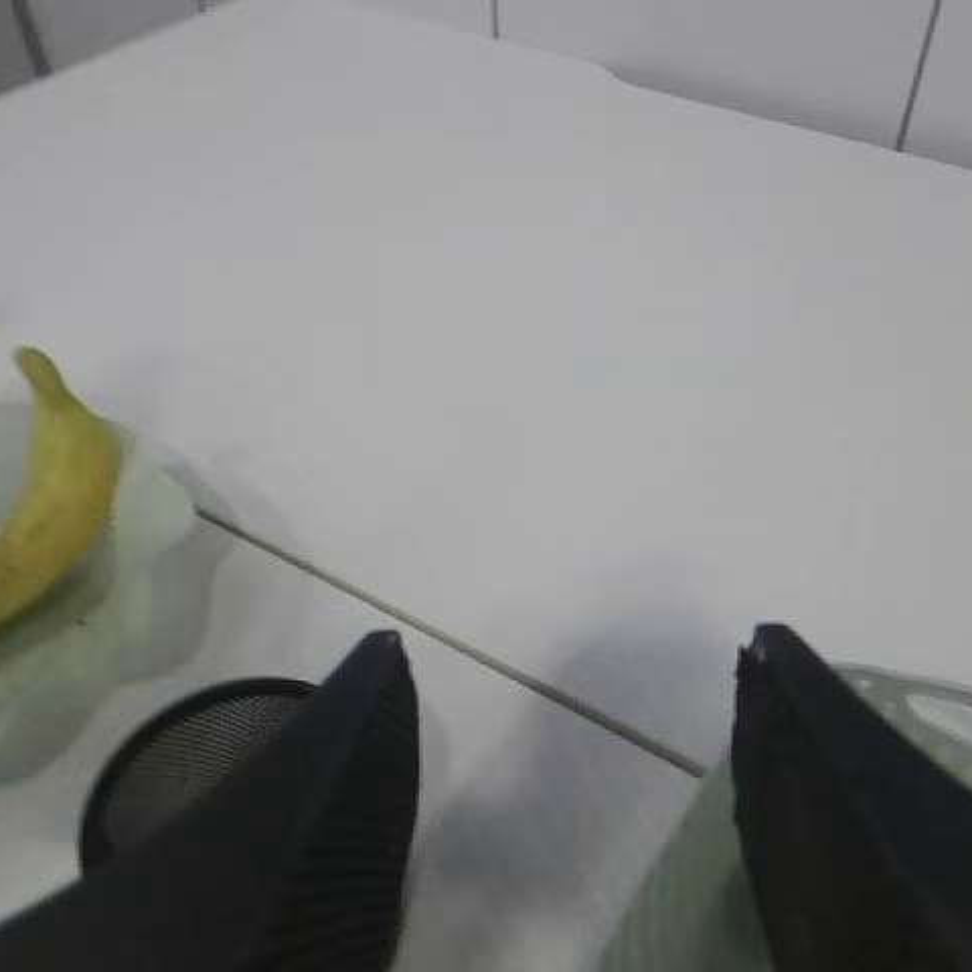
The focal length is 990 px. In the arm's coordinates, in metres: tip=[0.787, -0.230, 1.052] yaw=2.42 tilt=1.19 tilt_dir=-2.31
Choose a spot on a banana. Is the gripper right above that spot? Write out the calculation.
Banana: at (57, 521)
Spot straight below the gripper: below the image
Error right in the image: about -0.207 m
Error up in the image: about 0.217 m
Image right, in the arm's axes = (cos(yaw), sin(yaw)) = (cos(2.42), sin(2.42)) = (-0.751, 0.661)
Image up, in the arm's axes = (-sin(yaw), cos(yaw)) = (-0.661, -0.751)
Move = error right * image right + error up * image up = -0.207 * (-0.751, 0.661) + 0.217 * (-0.661, -0.751) = (0.012, -0.300) m
Target = tip + move = (0.787, -0.230) + (0.012, -0.300) = (0.799, -0.530) m
Length of the move = sqrt(0.012^2 + (-0.300)^2) = 0.300 m
Lined up (within 0.02 m)? 0.300 >= 0.02, so no
